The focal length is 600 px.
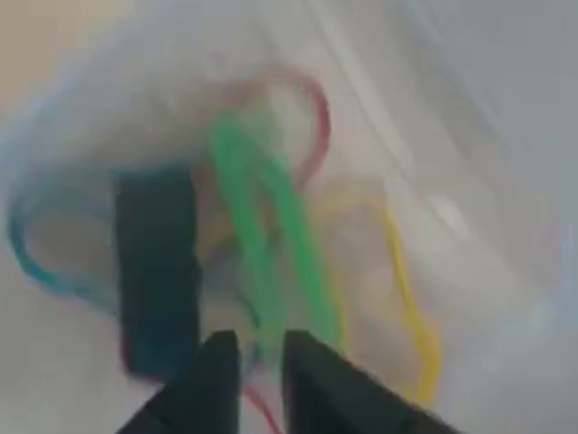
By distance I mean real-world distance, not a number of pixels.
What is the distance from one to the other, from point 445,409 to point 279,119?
3.88 inches

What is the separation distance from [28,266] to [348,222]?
88 mm

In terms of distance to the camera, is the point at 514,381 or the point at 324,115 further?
the point at 514,381

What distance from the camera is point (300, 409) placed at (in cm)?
9.0

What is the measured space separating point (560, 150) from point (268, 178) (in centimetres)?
7.8

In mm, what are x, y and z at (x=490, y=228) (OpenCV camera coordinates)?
(54, 3, 172)

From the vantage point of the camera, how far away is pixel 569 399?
18.7 centimetres

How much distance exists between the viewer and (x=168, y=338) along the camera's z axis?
135mm

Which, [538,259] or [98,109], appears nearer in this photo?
[98,109]

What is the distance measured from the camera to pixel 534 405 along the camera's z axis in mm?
186

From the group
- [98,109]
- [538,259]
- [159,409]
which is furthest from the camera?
[538,259]

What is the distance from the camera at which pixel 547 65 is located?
16.6cm

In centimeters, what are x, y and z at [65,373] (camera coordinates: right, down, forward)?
(-6.4, 4.5, 16.2)

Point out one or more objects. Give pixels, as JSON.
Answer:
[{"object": "dark band", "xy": [159, 270]}]

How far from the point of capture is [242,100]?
15.4 centimetres

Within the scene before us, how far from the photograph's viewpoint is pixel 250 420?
0.562 ft

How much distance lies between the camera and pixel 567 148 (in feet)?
0.563

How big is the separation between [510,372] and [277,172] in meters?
0.091
